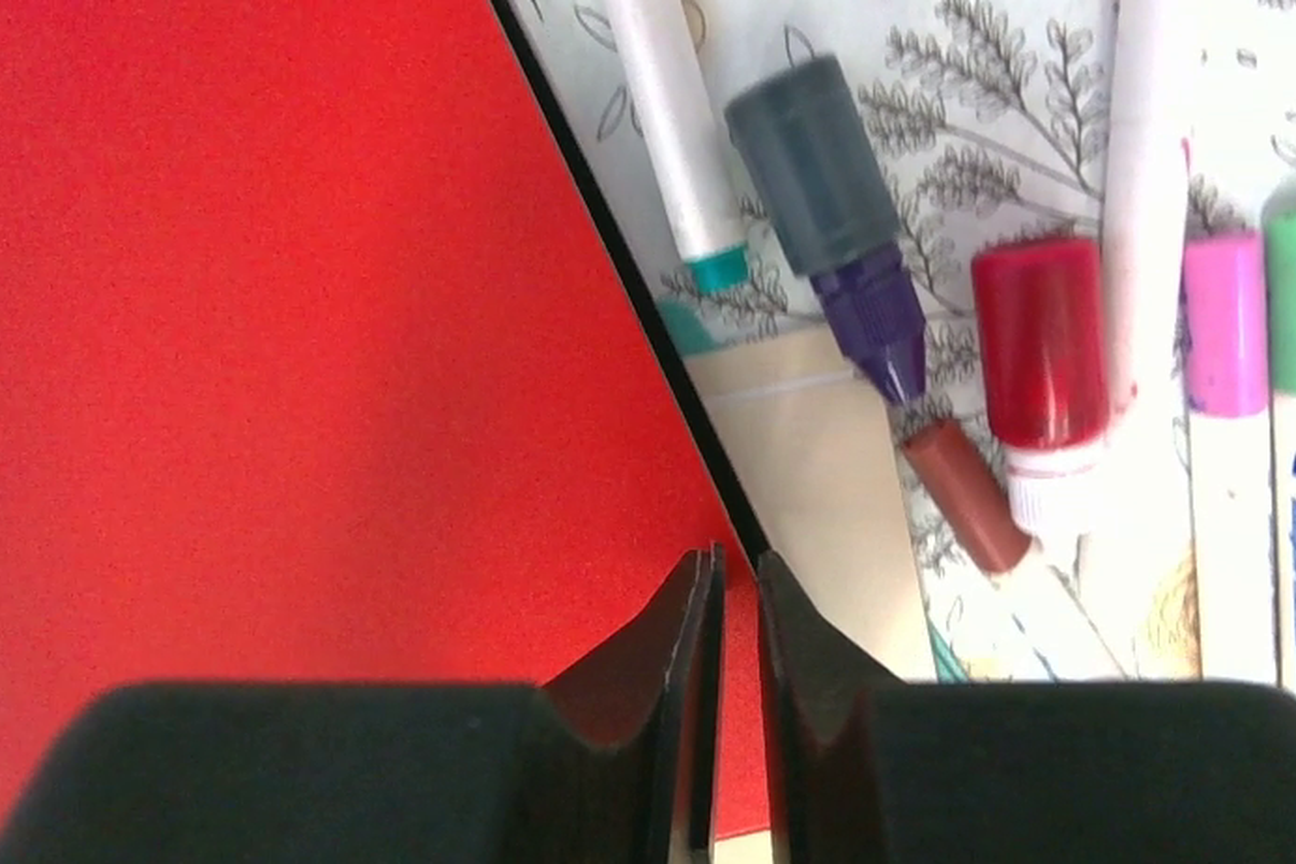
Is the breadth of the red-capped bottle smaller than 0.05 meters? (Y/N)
Y.

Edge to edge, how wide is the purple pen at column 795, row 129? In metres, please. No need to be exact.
0.02 meters.

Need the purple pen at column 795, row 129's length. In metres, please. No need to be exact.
0.06 meters.

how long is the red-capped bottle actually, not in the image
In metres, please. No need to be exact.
0.05 meters.

